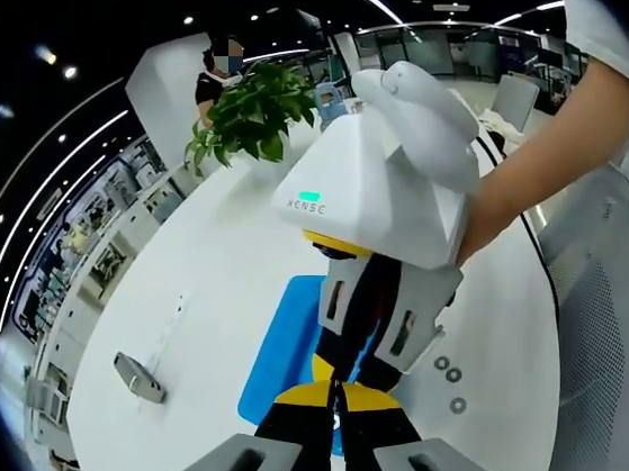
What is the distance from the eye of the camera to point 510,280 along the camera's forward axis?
0.208 metres

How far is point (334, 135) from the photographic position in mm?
81

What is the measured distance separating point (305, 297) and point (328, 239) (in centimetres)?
20.6

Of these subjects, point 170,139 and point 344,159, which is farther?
point 170,139

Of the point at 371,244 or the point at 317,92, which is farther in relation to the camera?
the point at 317,92

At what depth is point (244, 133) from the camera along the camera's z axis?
53.0 centimetres

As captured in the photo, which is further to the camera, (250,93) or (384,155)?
(250,93)

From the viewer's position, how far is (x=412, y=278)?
11.2 cm

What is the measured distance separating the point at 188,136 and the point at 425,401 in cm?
317.7

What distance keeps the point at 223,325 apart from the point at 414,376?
0.919 feet

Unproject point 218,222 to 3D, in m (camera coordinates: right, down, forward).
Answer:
(-0.259, -0.041, 0.609)

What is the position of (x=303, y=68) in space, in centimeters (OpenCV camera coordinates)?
(-34.6, -368.4, 425.8)

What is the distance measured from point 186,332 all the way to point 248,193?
0.424 meters

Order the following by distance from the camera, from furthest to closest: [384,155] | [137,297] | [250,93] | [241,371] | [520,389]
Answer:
[137,297] > [250,93] > [241,371] > [520,389] > [384,155]

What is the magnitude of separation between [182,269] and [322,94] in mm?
590

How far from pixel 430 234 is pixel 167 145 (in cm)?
339.9

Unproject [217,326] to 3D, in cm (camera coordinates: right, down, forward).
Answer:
(-15.6, 13.8, 33.3)

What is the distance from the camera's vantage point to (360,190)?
6.8 cm

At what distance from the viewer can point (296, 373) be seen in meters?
0.229

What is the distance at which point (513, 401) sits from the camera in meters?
0.117

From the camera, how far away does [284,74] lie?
50.9cm

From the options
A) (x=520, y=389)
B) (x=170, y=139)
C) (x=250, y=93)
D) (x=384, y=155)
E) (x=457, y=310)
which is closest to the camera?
(x=384, y=155)

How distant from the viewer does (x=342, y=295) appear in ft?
0.467
